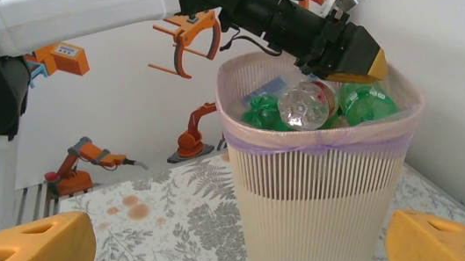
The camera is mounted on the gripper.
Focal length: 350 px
**Question:** What advance is still needed to bring the fingertips level with the beige perforated plastic bin located at column 316, row 199?
**Answer:** 24.7 cm.

**Question:** Sideways adjustment for the beige perforated plastic bin located at column 316, row 199?
**Answer:** 9.2 cm right.

